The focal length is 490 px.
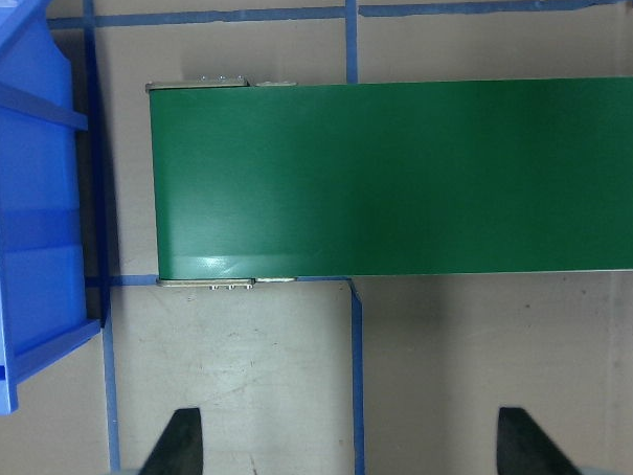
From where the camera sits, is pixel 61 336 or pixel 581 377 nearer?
pixel 61 336

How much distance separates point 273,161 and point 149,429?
0.984 feet

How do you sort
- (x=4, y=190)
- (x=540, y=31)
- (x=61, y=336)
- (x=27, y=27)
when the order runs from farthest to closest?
(x=540, y=31) → (x=61, y=336) → (x=27, y=27) → (x=4, y=190)

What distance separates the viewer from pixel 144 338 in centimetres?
48.0

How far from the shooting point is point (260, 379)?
480 millimetres

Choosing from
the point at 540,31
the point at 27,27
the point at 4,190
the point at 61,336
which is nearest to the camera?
the point at 4,190

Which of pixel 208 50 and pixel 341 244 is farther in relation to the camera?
pixel 208 50

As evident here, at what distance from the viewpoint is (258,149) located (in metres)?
0.396

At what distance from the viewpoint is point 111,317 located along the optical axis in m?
0.480

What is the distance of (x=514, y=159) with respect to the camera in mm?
391

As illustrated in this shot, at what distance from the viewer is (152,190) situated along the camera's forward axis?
1.534ft

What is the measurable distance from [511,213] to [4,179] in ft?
1.261

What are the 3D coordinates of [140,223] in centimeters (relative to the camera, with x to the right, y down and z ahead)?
(-16.8, -1.4, 47.1)

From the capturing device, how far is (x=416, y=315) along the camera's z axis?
470 millimetres

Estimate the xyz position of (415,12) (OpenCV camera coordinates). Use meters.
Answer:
(0.091, -0.206, 0.446)

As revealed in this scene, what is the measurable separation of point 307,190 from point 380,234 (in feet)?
0.228

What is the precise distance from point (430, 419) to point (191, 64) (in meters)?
0.410

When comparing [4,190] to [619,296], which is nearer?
[4,190]

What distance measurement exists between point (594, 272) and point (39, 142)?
0.507 m

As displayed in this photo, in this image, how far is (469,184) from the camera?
0.393 meters

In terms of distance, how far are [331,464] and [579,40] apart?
46.7cm

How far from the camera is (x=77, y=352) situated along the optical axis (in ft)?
1.588

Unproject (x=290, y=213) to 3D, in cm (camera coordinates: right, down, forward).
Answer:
(-2.1, -1.9, 39.9)
